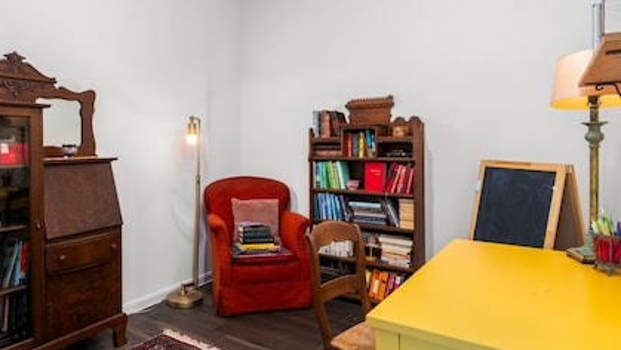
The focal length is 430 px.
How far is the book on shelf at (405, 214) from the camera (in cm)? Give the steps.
Opposite edges: (405, 198), (407, 230)
Physical size: about 24.0 cm
Size in pixels = sqrt((407 - 405)^2 + (230 - 198)^2) = 32 px
Depth = focal length * physical size / size in pixels = 430 * 24.0 / 32 = 322.5 cm
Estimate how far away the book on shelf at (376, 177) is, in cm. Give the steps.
Opposite edges: (375, 161), (375, 192)
Physical size: about 24.2 cm
Size in pixels = 192 - 161 = 31 px
Depth = focal length * physical size / size in pixels = 430 * 24.2 / 31 = 335.7 cm
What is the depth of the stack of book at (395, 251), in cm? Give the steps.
Opposite edges: (379, 247), (413, 247)
Physical size: about 25.7 cm
Size in pixels = 413 - 379 = 34 px
Depth = focal length * physical size / size in pixels = 430 * 25.7 / 34 = 325.0 cm
